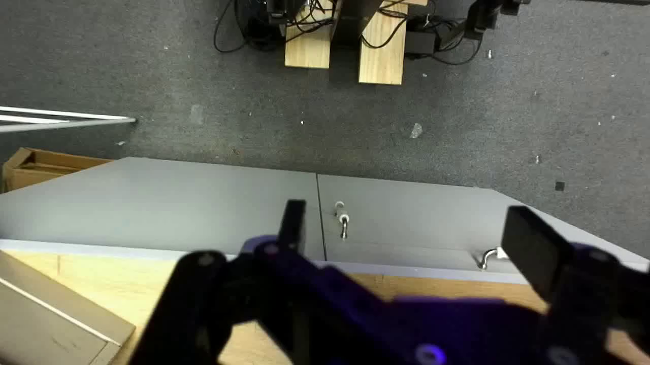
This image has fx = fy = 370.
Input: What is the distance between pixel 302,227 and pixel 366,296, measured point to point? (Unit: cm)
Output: 5.3 cm
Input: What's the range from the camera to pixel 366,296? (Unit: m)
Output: 0.089 m
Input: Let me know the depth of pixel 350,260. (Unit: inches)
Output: 19.8 in
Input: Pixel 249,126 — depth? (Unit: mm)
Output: 1177 mm
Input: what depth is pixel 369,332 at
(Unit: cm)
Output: 7.5 cm
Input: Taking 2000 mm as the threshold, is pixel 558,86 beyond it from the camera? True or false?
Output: false
